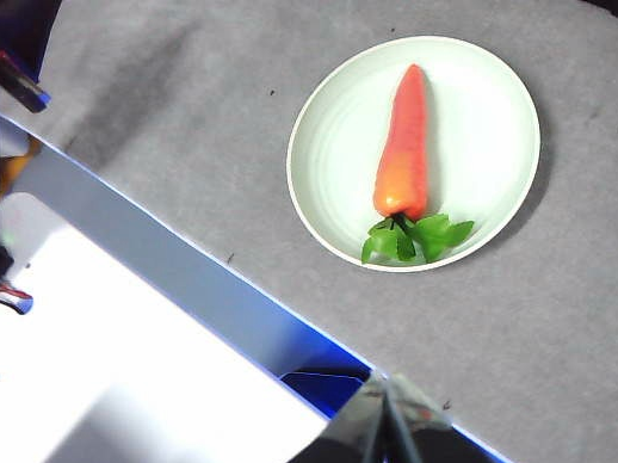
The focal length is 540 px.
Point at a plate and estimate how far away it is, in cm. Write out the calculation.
Pixel: (481, 112)
Edges: (323, 244), (504, 62)
Apparent span = sqrt((504 - 323)**2 + (244 - 62)**2) = 257 px
Physical span ~ 19.8 cm
Depth = focal length * physical span / apparent span = 540 * 19.8 / 257 = 41.6 cm
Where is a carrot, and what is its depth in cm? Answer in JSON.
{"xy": [399, 197], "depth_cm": 39.0}
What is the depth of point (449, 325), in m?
0.40
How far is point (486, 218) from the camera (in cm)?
40.7
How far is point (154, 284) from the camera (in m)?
0.49
